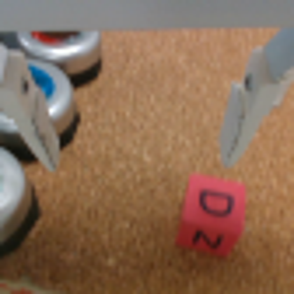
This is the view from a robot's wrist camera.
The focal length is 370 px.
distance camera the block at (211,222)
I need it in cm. 21.2 cm
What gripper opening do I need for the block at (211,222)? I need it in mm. 36 mm
